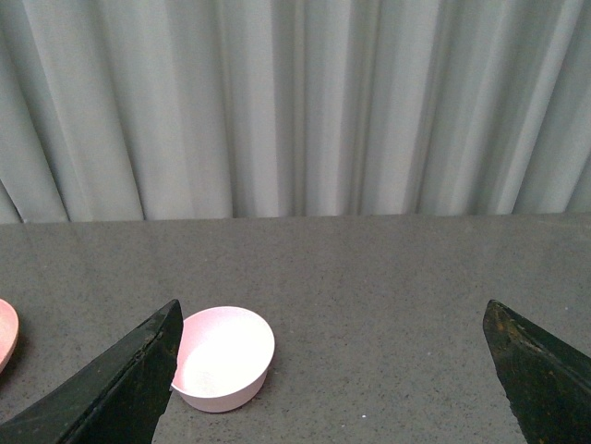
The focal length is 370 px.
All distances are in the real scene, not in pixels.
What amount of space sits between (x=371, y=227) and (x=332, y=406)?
38.8 cm

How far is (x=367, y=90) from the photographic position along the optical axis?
65.8 cm

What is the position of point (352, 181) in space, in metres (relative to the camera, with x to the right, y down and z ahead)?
(0.114, -0.090, 0.743)

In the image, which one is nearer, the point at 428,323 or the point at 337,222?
the point at 428,323

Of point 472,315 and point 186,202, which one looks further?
point 186,202

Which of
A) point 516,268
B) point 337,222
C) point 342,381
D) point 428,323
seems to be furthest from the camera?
point 337,222

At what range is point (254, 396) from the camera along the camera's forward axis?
0.388m

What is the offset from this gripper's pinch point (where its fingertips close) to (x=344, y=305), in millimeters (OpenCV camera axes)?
(60, 88, 413)

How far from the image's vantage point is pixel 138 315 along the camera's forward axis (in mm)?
497

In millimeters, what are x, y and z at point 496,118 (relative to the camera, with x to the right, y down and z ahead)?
(373, -200, 679)

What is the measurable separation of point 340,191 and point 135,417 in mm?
671

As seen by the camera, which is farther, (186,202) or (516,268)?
(186,202)

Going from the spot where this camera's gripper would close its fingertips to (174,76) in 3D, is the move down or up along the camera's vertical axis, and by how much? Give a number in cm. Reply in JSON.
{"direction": "up", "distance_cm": 25.9}

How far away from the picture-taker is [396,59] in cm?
61.4

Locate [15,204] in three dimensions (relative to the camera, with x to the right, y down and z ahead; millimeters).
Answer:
(-529, -41, 686)

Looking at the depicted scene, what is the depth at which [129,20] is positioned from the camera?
1.791 feet

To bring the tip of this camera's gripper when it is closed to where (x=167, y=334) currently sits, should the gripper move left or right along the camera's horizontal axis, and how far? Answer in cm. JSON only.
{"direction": "left", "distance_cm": 3.9}

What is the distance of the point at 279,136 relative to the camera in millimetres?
654

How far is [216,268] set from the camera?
0.589m

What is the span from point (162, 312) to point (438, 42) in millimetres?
650

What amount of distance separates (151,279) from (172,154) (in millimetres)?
227

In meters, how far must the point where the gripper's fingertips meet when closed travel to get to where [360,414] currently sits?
0.328

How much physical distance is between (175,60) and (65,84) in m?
0.176

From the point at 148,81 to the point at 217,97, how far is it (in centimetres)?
11.1

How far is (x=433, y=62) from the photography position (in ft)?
1.993

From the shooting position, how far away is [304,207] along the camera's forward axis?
0.773 m

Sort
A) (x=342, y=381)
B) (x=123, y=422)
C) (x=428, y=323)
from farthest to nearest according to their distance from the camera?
(x=428, y=323) → (x=342, y=381) → (x=123, y=422)
